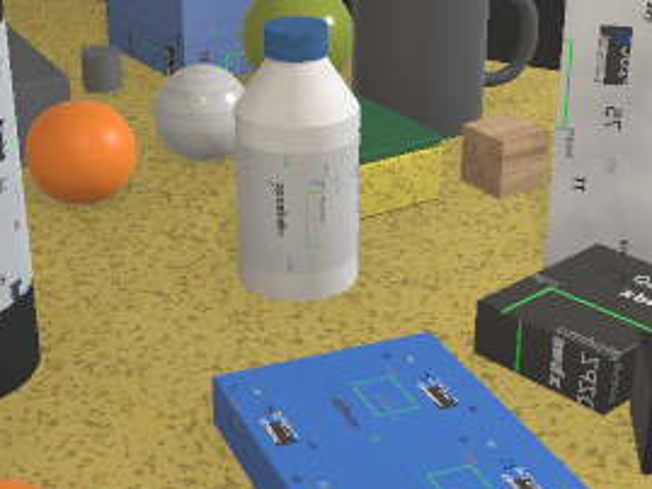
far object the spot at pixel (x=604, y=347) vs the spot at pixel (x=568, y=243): The spot at pixel (x=568, y=243).
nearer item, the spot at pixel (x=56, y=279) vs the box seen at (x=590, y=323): The box seen at (x=590, y=323).
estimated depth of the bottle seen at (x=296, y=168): 60.9 centimeters.
